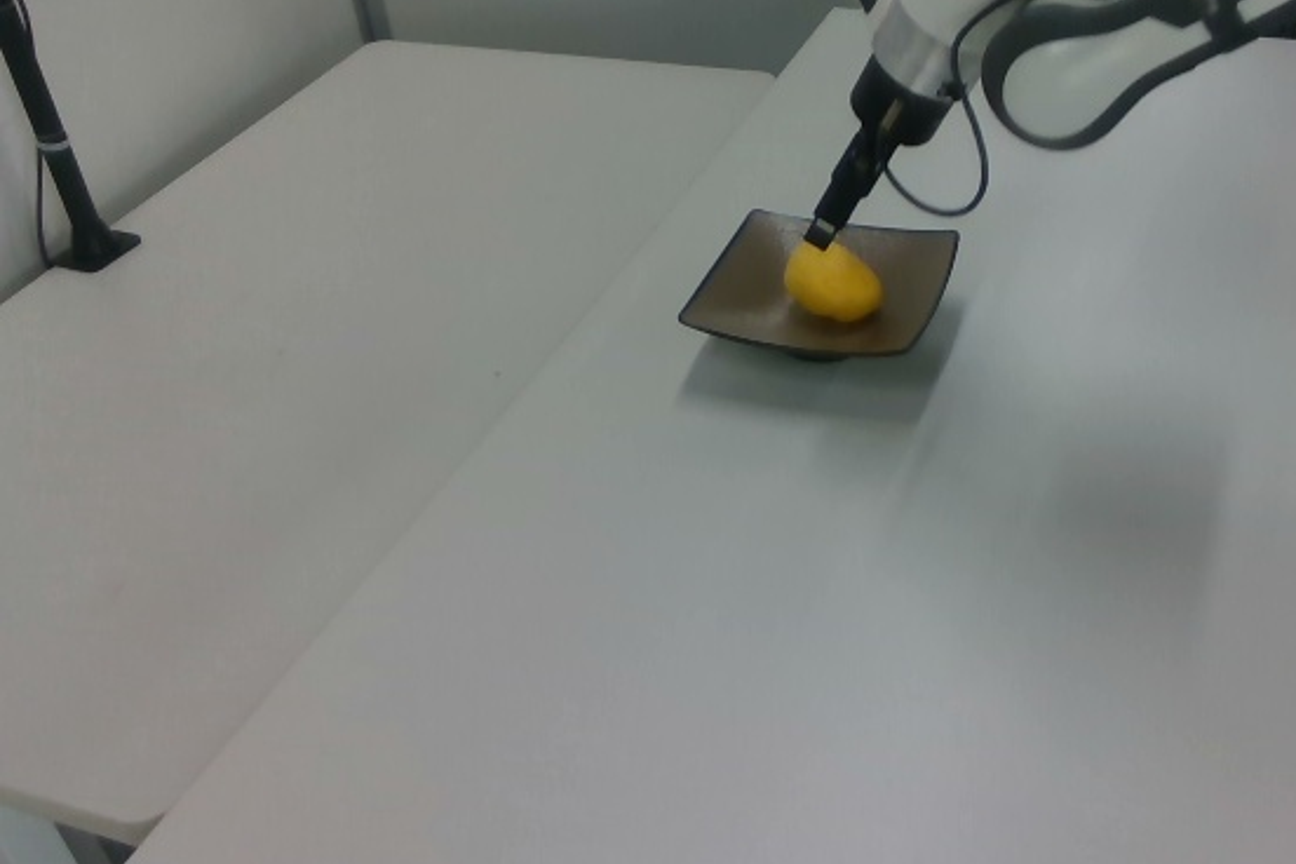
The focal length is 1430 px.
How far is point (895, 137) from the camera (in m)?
1.113
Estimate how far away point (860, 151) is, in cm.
112.7
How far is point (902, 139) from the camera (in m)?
1.115
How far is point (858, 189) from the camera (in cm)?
111.4
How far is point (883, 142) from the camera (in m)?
1.118
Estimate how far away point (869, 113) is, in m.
1.110
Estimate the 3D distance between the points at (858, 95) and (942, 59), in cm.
8.9
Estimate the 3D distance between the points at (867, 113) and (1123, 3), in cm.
25.0
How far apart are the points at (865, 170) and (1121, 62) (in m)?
0.243
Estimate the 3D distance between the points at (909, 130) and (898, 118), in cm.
1.4
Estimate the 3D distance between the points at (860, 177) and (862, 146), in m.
0.032
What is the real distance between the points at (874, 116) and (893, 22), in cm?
7.7
